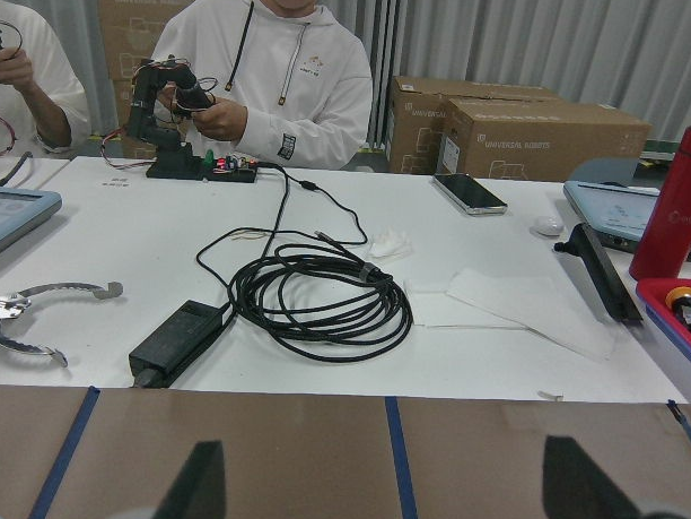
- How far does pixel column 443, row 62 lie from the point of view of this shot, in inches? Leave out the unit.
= 124.0
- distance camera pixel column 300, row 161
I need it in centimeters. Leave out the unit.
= 123.8
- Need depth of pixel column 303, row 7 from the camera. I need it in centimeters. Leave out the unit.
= 126.1
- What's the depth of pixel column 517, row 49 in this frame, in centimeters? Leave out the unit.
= 314.4
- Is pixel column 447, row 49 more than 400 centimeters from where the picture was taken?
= no
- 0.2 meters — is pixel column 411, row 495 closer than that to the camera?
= no
